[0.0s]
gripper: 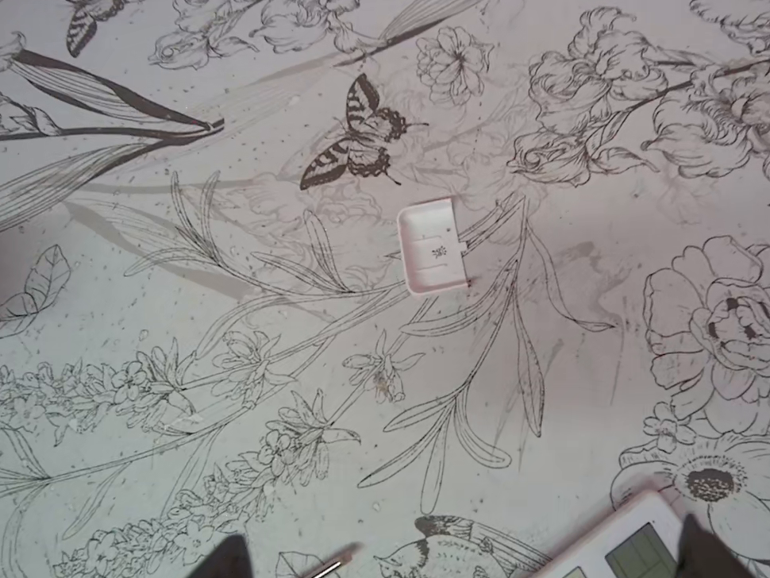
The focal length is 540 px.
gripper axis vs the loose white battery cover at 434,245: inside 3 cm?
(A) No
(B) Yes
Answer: (A) No
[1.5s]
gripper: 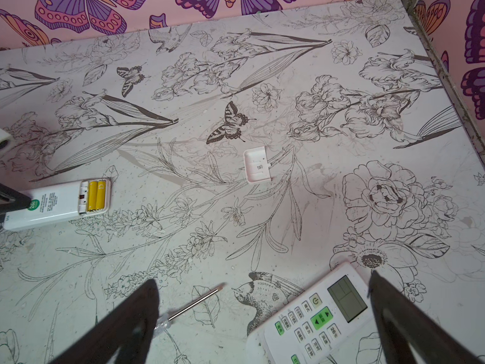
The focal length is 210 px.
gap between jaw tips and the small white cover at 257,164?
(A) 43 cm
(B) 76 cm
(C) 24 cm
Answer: (C) 24 cm
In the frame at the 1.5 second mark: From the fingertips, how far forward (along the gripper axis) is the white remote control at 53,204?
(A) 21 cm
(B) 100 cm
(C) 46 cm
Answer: (A) 21 cm
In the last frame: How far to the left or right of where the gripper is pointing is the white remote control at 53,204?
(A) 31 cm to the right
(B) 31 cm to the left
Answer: (B) 31 cm to the left
